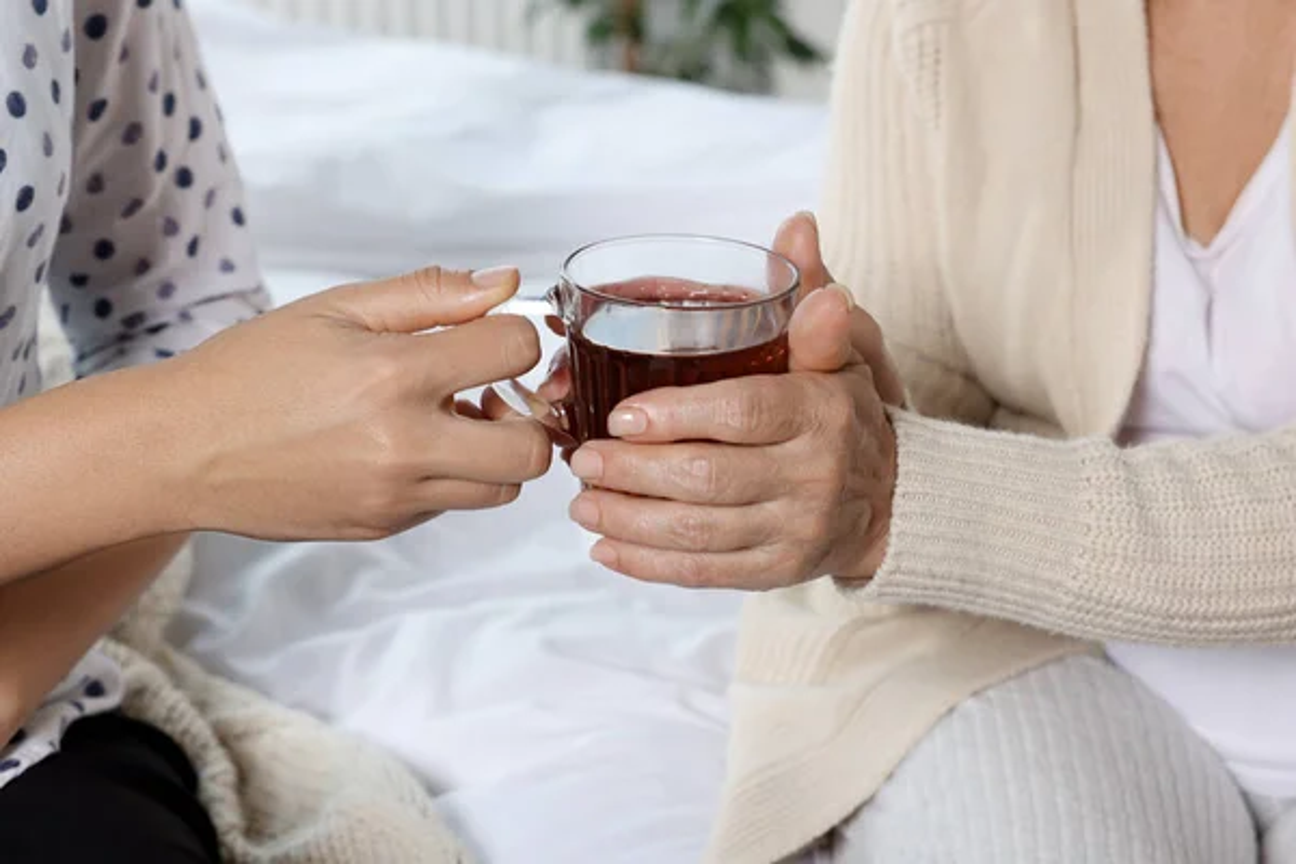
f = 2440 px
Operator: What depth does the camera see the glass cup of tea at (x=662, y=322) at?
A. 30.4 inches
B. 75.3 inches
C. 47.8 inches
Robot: A
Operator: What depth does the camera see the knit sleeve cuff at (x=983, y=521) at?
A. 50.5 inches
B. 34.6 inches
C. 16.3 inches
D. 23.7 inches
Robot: B
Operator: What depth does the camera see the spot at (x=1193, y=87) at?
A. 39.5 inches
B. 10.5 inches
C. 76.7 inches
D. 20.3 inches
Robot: A
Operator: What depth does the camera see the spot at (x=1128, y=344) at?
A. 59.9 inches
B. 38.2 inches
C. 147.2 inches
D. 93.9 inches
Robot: B
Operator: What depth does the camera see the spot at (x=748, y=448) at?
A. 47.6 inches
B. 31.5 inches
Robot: B
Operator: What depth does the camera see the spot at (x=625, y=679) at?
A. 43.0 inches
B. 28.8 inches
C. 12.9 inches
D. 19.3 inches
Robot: A
